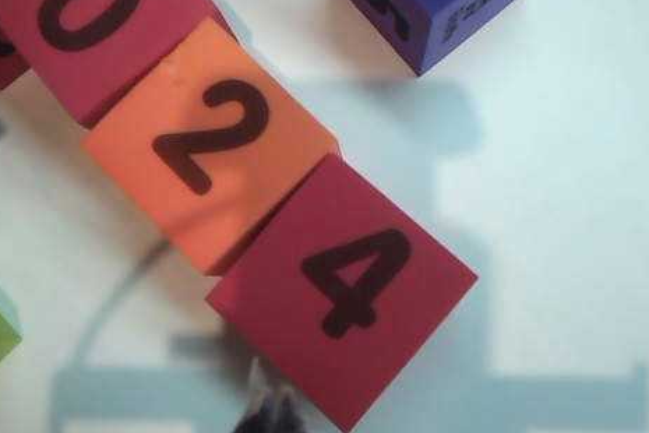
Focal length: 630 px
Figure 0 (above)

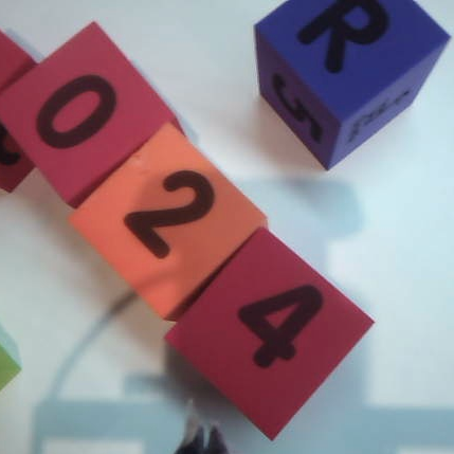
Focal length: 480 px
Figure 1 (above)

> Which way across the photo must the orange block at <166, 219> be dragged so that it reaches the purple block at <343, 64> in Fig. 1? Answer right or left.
right
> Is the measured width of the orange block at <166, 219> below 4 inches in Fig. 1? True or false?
true
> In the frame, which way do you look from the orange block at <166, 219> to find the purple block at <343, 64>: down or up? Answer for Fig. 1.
up
